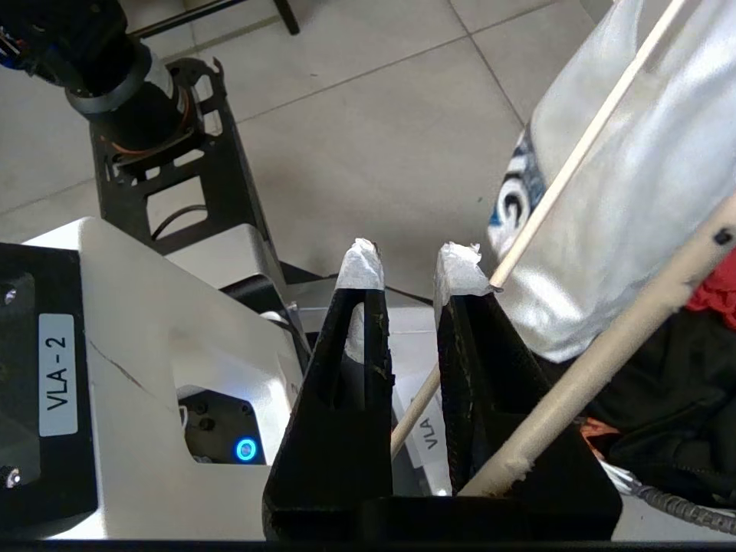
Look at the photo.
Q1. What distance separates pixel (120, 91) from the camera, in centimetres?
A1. around 41.7cm

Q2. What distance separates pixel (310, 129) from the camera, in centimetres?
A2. around 107.8cm

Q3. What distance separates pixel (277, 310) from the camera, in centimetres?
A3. around 43.1cm

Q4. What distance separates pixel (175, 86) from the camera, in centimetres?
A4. around 47.7cm

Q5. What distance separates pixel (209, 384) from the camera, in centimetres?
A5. around 31.1cm

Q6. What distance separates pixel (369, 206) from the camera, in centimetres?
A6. around 98.5cm

